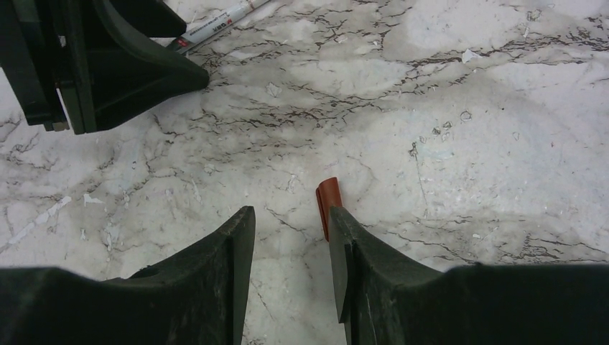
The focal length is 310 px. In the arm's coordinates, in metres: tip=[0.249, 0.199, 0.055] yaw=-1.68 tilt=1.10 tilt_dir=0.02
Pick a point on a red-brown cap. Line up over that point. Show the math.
Red-brown cap: pixel (327, 198)
Going straight down, the gripper lands at: (311, 218)
Error right in the image ≈ 0.011 m
Error up in the image ≈ 0.011 m
Image right, in the arm's axes = (cos(yaw), sin(yaw)) = (cos(-1.68), sin(-1.68)) = (-0.109, -0.994)
Image up, in the arm's axes = (-sin(yaw), cos(yaw)) = (0.994, -0.109)
Move = error right · image right + error up · image up = 0.011 · (-0.109, -0.994) + 0.011 · (0.994, -0.109) = (0.010, -0.012) m
Target = tip + move = (0.249, 0.199) + (0.010, -0.012) = (0.259, 0.187) m
Length of the move = √(0.010² + (-0.012)²) = 0.016 m
Lined up before the move (within 0.02 m)? 0.016 < 0.02, so yes
